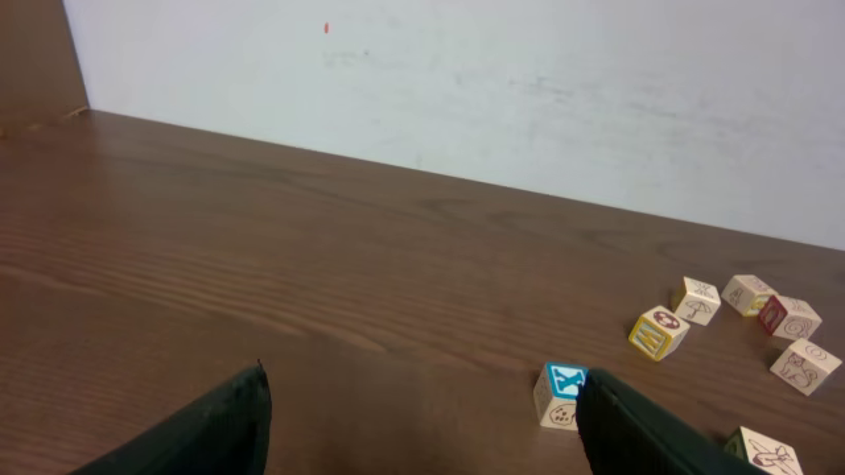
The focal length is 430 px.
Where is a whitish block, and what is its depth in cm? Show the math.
Pixel: (561, 378)
Edge pixels: (551, 426), (563, 364)
Apparent size = √((563 − 551)² + (426 − 364)²) = 63 px
Real size ≈ 4.1 cm
Depth = focal length × real size ÷ apparent size = 430 × 4.1 ÷ 63 = 28.0 cm
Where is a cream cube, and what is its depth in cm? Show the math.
Pixel: (746, 292)
Edge pixels: (735, 309), (758, 280)
Apparent size = √((758 − 735)² + (309 − 280)²) = 37 px
Real size ≈ 3.6 cm
Depth = focal length × real size ÷ apparent size = 430 × 3.6 ÷ 37 = 41.8 cm
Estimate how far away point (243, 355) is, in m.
0.300
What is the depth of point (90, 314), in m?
0.309
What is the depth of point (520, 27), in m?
0.505
